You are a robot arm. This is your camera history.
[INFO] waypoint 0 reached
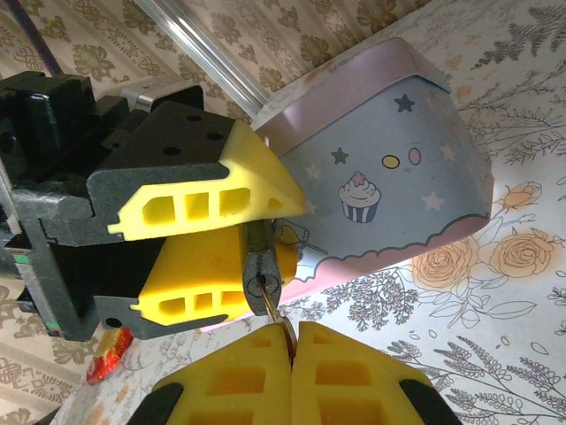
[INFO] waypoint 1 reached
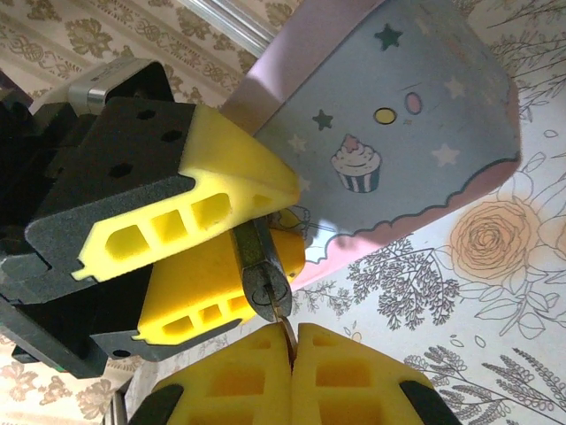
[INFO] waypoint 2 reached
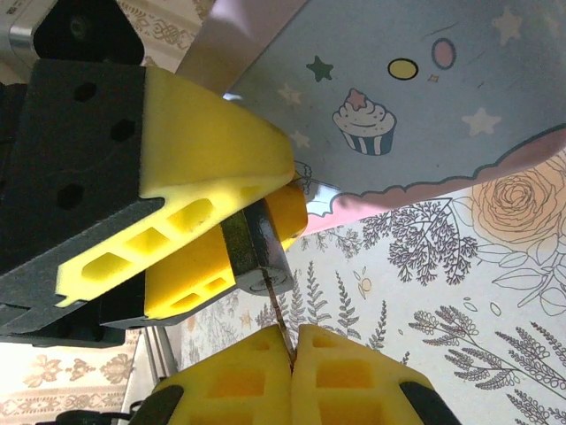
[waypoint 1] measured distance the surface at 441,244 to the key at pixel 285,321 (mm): 121
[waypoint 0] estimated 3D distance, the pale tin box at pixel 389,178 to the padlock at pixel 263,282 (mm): 59
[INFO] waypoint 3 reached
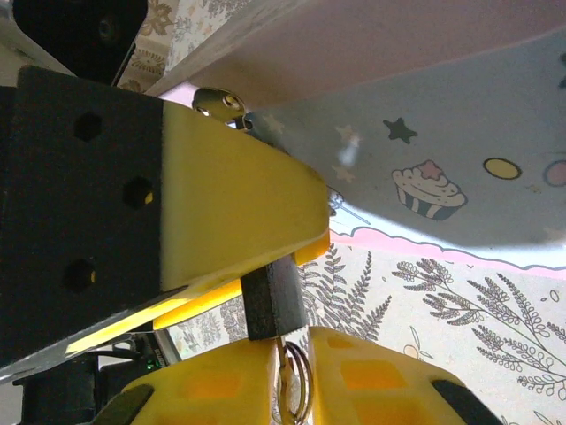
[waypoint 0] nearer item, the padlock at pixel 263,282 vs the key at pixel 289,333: key
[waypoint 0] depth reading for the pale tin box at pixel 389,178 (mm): 126
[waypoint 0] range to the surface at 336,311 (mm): 241
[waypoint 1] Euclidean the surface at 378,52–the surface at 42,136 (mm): 103
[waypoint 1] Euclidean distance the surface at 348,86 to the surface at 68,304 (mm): 109
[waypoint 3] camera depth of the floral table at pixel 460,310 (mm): 165
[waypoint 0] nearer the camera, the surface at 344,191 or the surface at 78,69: surface at 344,191
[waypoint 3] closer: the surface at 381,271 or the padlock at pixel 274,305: padlock at pixel 274,305
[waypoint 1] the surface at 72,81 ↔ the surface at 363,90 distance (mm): 129
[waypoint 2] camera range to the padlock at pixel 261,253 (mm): 90
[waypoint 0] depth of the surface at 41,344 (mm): 556
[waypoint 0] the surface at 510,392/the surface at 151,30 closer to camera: surface at 510,392
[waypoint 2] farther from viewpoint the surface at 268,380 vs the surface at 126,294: surface at 126,294
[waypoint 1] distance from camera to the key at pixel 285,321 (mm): 90
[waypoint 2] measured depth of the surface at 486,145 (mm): 79
